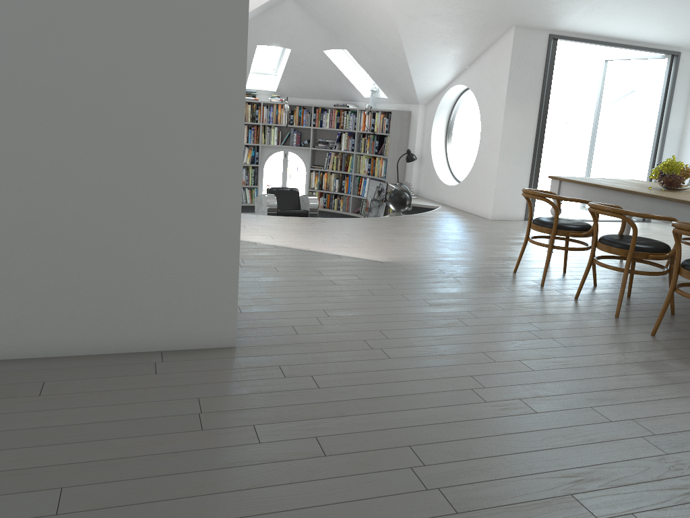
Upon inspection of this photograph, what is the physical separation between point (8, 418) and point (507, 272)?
3897 mm

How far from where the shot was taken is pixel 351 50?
9.32 m

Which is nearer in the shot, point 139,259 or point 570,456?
point 570,456

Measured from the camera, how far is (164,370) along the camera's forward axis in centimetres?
272

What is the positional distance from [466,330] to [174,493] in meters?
2.12

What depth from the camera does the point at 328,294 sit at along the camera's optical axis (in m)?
4.06

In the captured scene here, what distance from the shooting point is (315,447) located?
2180mm

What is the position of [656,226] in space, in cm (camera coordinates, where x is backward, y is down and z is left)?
(-844, -21, -440)

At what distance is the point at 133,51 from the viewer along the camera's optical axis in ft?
8.55

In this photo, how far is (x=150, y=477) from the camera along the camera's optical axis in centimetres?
194

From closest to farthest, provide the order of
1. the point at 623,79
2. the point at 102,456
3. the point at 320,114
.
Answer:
1. the point at 102,456
2. the point at 320,114
3. the point at 623,79

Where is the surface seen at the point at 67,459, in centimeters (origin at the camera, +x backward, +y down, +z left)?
(-200, 73, 93)

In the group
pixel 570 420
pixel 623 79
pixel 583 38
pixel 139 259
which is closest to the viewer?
pixel 570 420

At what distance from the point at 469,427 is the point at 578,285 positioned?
2.79 meters

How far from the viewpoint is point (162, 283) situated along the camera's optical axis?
2862mm

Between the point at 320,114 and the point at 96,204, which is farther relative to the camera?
the point at 320,114

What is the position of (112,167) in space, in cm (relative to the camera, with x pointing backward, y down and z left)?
(-268, -33, 104)

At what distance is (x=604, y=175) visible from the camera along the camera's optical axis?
90.6 ft

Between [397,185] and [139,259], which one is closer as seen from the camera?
[139,259]

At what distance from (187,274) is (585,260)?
4.22 meters

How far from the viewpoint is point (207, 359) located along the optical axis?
9.43ft

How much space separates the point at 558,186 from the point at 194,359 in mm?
3803

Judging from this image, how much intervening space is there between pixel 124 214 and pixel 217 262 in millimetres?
488
